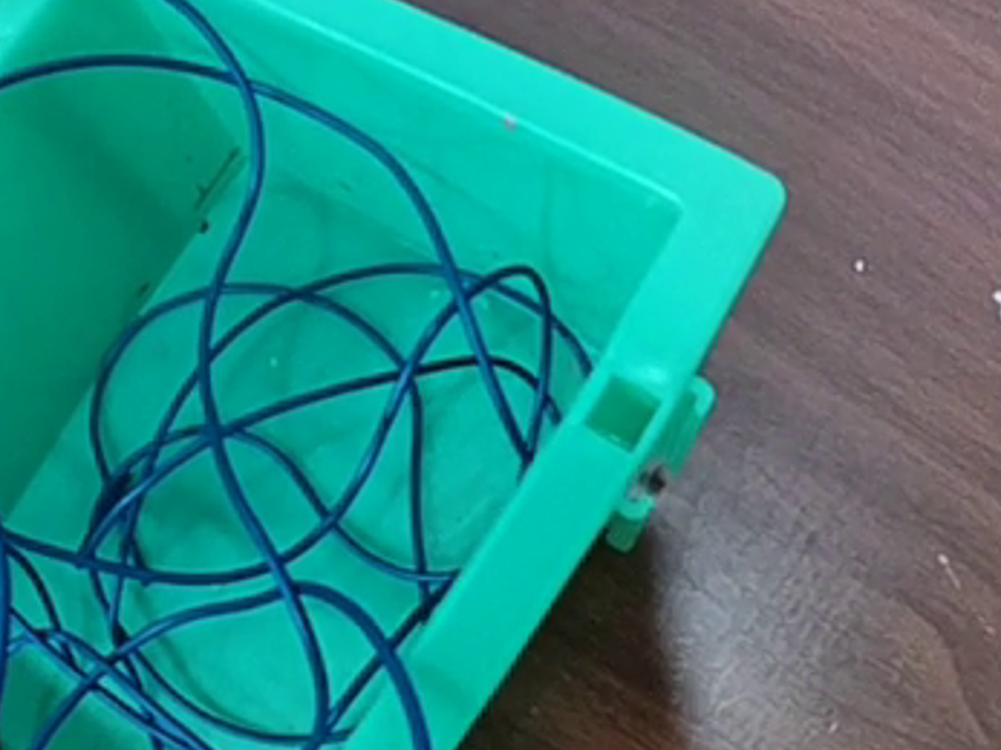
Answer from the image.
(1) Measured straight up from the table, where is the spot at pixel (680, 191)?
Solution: around 3.1 inches
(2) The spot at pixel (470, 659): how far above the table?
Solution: around 3.0 inches
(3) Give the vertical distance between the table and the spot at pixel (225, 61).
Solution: around 2.5 inches
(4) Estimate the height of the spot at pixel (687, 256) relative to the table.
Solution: around 3.1 inches
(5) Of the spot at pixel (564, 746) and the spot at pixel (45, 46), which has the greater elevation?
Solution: the spot at pixel (45, 46)
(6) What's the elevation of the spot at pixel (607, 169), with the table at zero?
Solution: around 3.1 inches
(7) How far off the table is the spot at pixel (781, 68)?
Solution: around 0.0 inches
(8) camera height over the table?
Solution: around 7.2 inches
